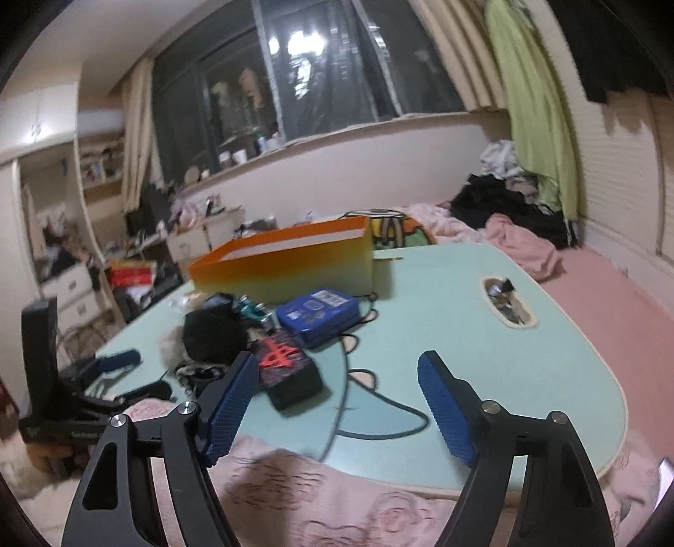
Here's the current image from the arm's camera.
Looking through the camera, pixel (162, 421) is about 6.1 centimeters away.
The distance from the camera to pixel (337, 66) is 119.0 centimeters.
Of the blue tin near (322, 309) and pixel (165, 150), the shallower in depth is the blue tin near (322, 309).
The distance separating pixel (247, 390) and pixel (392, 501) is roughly 7.5 centimeters.
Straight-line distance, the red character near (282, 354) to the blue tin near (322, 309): 7.4 centimeters.
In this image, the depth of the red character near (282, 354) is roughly 17.1 centimeters.
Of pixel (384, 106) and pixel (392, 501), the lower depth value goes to pixel (392, 501).
